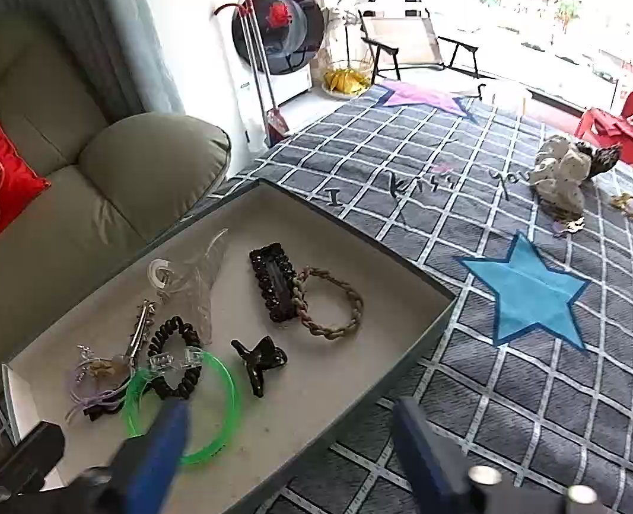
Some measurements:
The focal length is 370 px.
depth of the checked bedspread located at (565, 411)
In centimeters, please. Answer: 19.2cm
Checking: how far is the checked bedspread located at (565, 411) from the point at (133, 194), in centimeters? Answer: 63.4cm
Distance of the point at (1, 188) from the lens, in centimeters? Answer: 61.2cm
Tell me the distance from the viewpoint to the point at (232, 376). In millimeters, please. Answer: 228mm
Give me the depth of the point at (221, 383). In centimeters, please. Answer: 22.5cm
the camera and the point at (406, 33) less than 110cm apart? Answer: no
